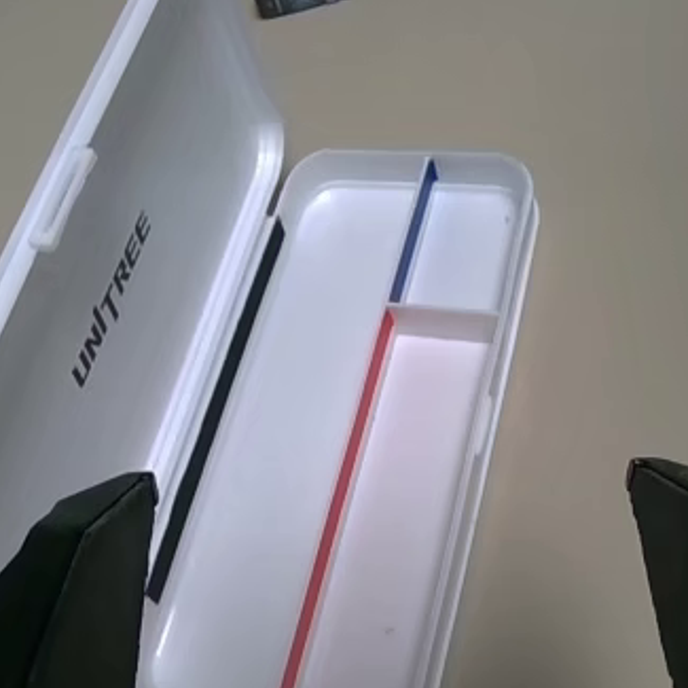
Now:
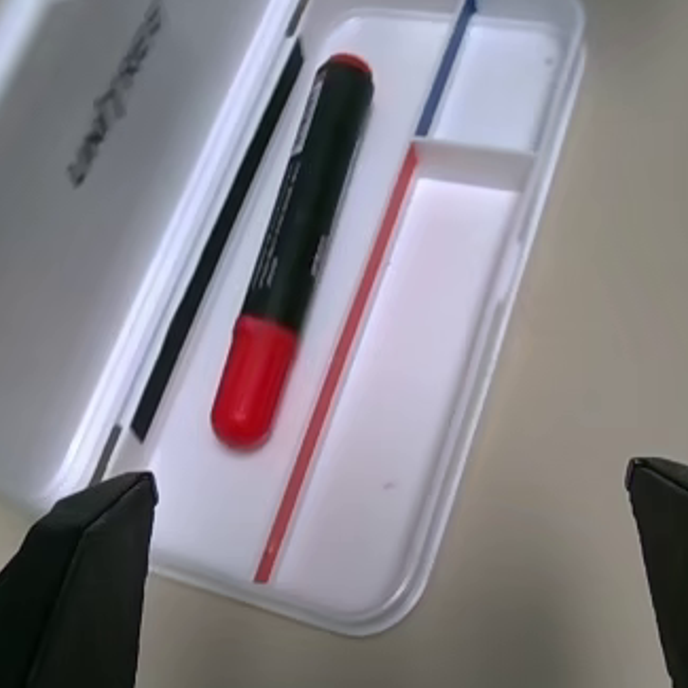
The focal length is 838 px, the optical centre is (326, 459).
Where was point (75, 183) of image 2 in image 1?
[79, 385]
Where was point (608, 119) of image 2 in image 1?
[564, 270]
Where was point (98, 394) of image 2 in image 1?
hidden
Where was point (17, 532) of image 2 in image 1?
out of view
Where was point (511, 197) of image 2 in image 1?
[481, 349]
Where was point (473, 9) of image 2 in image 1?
[434, 177]
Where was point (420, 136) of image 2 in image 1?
[393, 301]
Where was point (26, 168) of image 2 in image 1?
[38, 384]
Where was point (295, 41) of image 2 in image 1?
[275, 219]
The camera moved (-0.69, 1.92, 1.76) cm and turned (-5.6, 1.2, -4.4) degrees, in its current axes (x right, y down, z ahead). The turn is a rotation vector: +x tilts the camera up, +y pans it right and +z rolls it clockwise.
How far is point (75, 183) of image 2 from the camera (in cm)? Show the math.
Same point in image 1: (79, 385)
Lens distortion: small
With the camera's turn undone = (79, 385) rotated by (5.6, -1.2, 4.4) degrees = (66, 281)
Shift in y = 281 − 183 = 98 px
Pixels from centre = 281 − 459 = -178 px
Depth = (focal length × move down − pixels from centre × move ahead) ÷ shift = (838 × 1.92 − (-178) × 1.76) ÷ 98 = (1608.96 − (-313.28)) ÷ 98 = 1922.24 ÷ 98 = 19.6 cm
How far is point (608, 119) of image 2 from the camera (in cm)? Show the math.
Same point in image 1: (564, 270)
Lens distortion: small
With the camera's turn undone = (564, 270) rotated by (5.6, -1.2, 4.4) degrees = (568, 202)
Shift in y = 202 − 119 = 83 px
Pixels from centre = 202 − 459 = -257 px
Depth = (focal length × move down − pixels from centre × move ahead) ÷ shift = (838 × 1.92 − (-257) × 1.76) ÷ 83 = (1608.96 − (-452.32)) ÷ 83 = 2061.28 ÷ 83 = 24.8 cm
